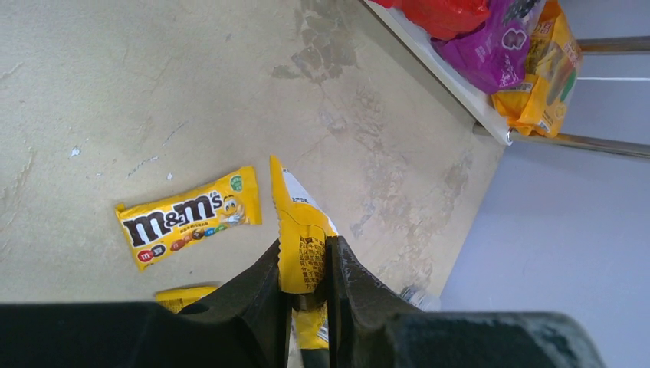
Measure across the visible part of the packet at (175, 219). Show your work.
Physical size ≈ 12.2 cm
Edge pixels: (126, 239), (257, 187)
Apparent size = sqrt((257 - 126)^2 + (239 - 187)^2) = 141 px
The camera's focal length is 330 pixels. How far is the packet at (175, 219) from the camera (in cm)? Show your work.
Distance from the camera = focal length * physical size / apparent size = 330 * 12.2 / 141 = 28.6 cm
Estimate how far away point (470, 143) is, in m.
0.62
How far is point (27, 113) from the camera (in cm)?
22.6
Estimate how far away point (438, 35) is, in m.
0.33
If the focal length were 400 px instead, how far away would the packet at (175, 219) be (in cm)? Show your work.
Distance from the camera = focal length * physical size / apparent size = 400 * 12.2 / 141 = 34.6 cm
